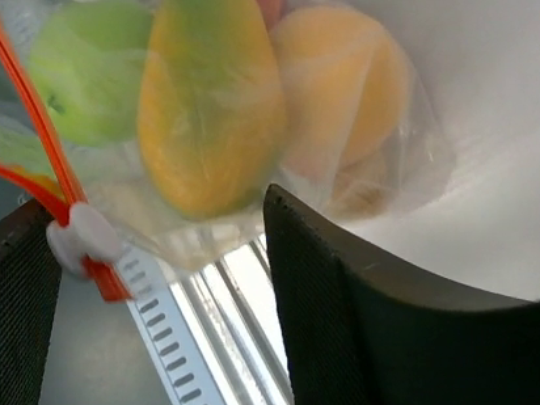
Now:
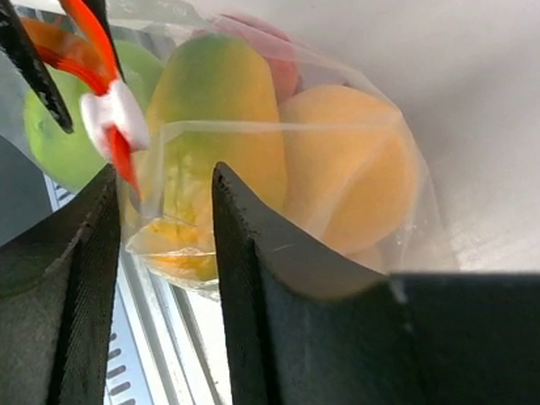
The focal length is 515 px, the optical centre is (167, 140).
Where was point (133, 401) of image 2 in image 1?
[162, 315]
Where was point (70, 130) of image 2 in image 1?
moved
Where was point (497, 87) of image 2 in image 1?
out of view
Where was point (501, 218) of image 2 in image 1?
[490, 107]
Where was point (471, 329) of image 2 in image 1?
on the gripper
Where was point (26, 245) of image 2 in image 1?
on the gripper
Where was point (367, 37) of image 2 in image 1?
out of view
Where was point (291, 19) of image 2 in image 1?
out of view
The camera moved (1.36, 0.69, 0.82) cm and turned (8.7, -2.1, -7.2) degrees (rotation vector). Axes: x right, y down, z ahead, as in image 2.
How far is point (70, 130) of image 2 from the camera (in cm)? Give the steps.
In image 1: it moved, so can't triangulate
Depth by eye ≈ 19.8 cm
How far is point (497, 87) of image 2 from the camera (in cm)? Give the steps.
In image 1: out of view, so can't triangulate
Depth by eye ≈ 28.6 cm
